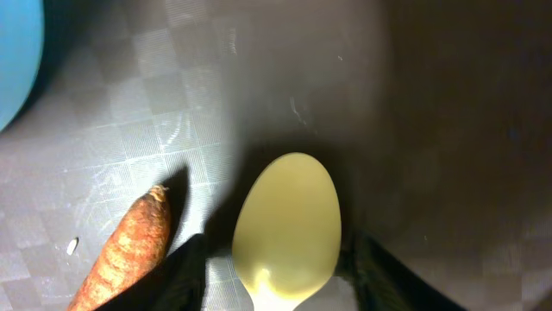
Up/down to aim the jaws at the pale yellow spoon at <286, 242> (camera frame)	up
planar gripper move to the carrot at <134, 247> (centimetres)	4 to the left and 1 up
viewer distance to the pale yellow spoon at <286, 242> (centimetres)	8
